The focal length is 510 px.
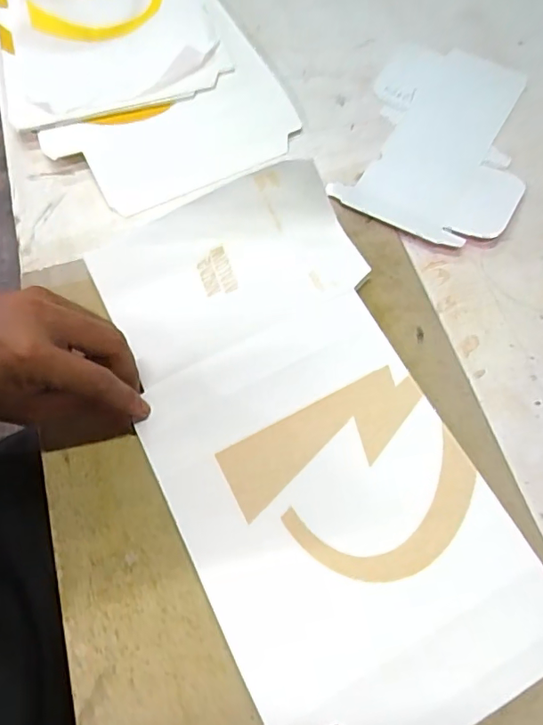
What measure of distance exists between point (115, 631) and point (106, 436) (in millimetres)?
117

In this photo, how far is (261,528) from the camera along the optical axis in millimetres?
304

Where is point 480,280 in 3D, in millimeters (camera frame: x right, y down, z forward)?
(157, -62, 383)

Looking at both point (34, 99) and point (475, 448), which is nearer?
point (475, 448)

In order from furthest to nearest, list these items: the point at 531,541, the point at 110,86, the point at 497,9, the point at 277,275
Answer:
the point at 497,9 → the point at 110,86 → the point at 277,275 → the point at 531,541

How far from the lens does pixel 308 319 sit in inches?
13.98

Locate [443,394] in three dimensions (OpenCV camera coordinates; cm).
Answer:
(11.7, 2.1, 34.5)

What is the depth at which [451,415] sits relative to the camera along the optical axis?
1.107 ft

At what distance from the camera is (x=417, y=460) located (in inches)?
12.55

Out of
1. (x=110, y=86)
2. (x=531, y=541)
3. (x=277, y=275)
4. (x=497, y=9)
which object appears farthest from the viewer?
(x=497, y=9)

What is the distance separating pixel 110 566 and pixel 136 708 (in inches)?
2.96

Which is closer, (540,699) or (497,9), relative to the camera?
(540,699)

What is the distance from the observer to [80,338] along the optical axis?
0.296m

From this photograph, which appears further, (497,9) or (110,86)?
(497,9)

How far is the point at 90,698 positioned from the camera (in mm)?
282

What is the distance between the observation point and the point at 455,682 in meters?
0.273

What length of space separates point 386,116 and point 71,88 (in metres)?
0.272

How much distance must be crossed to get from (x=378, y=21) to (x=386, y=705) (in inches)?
21.42

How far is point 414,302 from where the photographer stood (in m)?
0.373

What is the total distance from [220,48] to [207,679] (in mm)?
485

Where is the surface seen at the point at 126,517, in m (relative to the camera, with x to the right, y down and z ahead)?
(-0.090, 0.096, 0.315)

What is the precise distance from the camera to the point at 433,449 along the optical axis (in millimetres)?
321

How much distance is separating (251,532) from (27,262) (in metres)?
0.279
